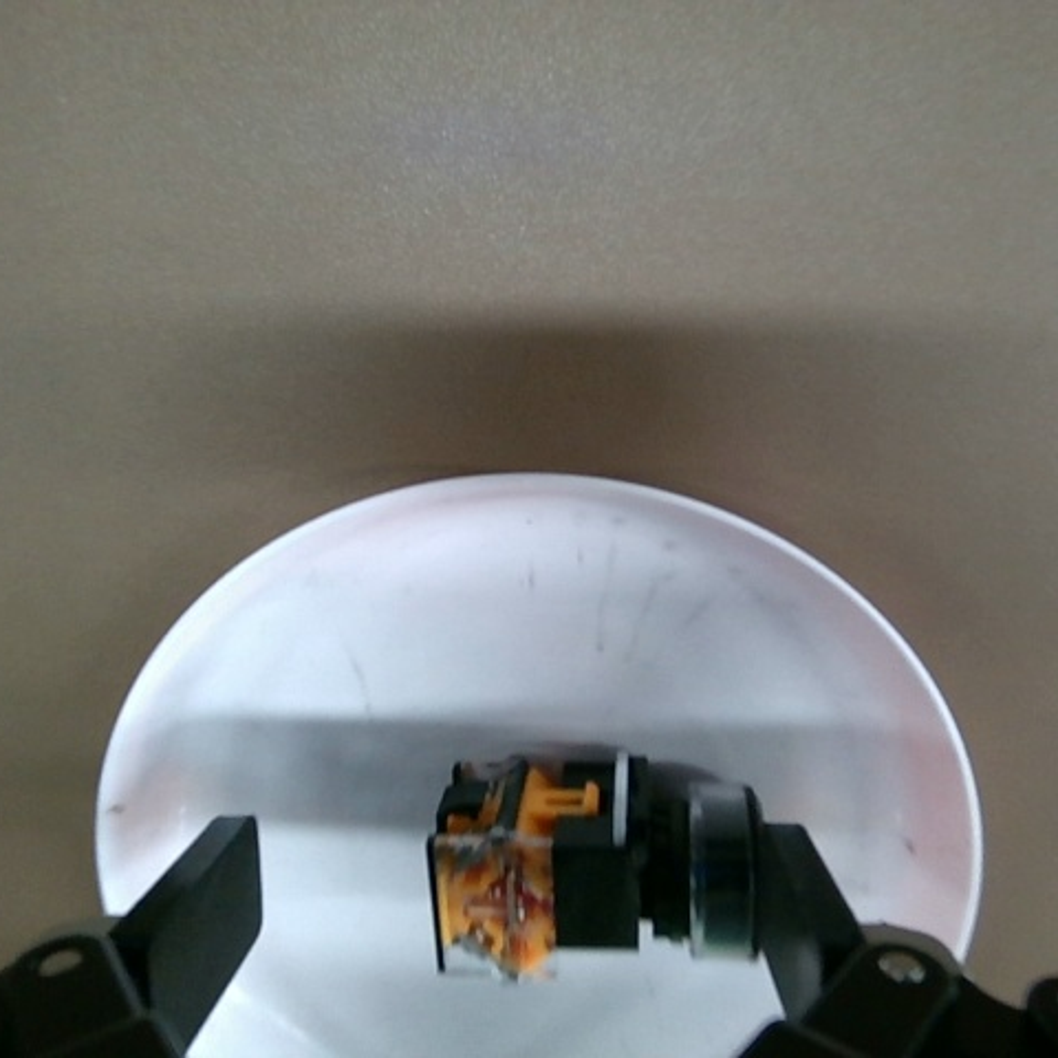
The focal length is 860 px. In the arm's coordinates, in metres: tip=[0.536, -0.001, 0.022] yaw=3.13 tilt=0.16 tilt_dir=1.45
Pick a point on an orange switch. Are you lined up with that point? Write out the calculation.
Orange switch: pixel (569, 865)
Spot straight below the gripper: (518, 835)
Offset right in the image: about 0.010 m
Offset up in the image: about -0.003 m
Image right, in the arm's axes = (cos(yaw), sin(yaw)) = (cos(3.13), sin(3.13)) = (-1.000, 0.012)
Image up, in the arm's axes = (-sin(yaw), cos(yaw)) = (-0.012, -1.000)
Move = offset right * image right + offset up * image up = 0.010 * (-1.000, 0.012) + (-0.003) * (-0.012, -1.000) = (-0.010, 0.003) m
New position = tip + move = (0.536, -0.001) + (-0.010, 0.003) = (0.526, 0.002) m
Distance to move = sqrt((-0.010)^2 + 0.003^2) = 0.010 m
Lined up (within 0.02 m)? 0.010 < 0.02, so yes
